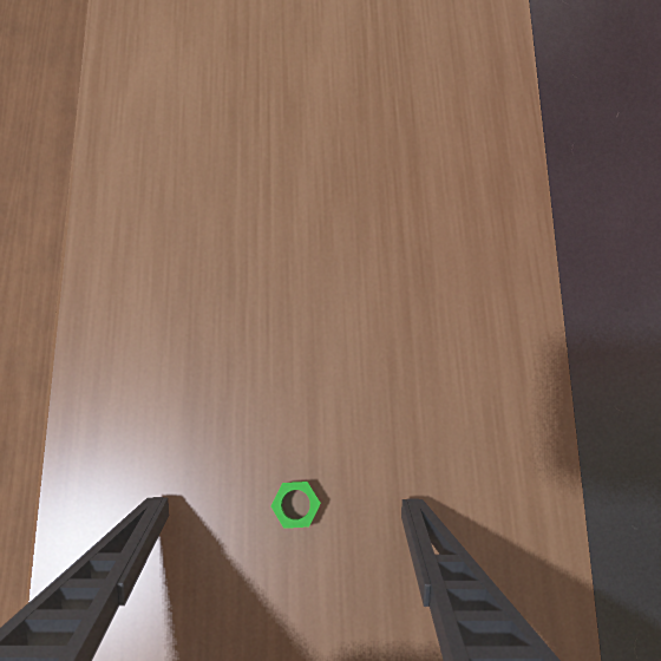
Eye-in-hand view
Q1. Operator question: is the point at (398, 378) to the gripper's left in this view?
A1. no

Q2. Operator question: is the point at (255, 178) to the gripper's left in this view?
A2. yes

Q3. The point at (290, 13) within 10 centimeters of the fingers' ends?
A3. no

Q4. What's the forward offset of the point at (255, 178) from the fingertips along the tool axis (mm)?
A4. 60 millimeters

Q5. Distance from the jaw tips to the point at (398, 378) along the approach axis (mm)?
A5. 24 millimeters

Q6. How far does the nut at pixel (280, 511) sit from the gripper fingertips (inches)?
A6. 0.1 inches

